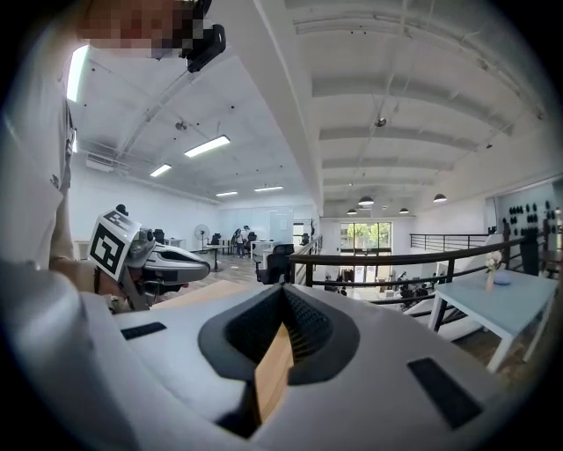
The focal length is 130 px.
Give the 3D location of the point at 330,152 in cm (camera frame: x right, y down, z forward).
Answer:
(155.7, -228.4, 401.9)

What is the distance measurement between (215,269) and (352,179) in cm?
642.9

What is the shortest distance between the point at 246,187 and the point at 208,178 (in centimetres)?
205.2

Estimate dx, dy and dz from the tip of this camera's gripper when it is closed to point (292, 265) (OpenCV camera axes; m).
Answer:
(0.089, 0.355, 1.083)

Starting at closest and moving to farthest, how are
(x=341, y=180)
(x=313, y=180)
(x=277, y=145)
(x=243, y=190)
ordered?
(x=313, y=180) → (x=277, y=145) → (x=341, y=180) → (x=243, y=190)

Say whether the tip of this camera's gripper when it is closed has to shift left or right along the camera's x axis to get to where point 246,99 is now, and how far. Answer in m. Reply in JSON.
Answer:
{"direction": "left", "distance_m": 0.732}

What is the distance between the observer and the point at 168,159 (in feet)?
12.886

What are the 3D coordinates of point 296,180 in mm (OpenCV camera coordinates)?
(629, -1950, 6114)

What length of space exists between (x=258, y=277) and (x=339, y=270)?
8.012 metres

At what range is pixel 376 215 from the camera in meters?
5.888

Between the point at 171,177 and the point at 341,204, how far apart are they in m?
8.249

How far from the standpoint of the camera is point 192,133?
2.853 metres

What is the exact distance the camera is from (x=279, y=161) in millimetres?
4736

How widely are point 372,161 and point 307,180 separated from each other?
11.041 ft

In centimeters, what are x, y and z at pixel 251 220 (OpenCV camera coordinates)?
(-157.2, -3.5, 633.1)

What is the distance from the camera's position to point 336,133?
3.023m

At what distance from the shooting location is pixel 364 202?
3.937 metres

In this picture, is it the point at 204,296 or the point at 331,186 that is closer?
the point at 204,296

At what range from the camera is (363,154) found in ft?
12.040

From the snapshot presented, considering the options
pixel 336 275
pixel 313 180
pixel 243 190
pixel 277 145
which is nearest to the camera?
pixel 313 180

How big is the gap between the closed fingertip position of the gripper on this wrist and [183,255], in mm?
204

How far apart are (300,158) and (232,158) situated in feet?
12.408

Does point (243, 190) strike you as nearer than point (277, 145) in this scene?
No

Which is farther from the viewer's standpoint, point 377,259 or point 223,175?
point 223,175

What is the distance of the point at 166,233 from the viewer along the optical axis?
482.9 cm

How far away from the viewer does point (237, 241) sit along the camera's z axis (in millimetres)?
6038

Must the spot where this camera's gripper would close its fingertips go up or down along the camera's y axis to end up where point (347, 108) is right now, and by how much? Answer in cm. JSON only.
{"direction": "up", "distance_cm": 250.0}
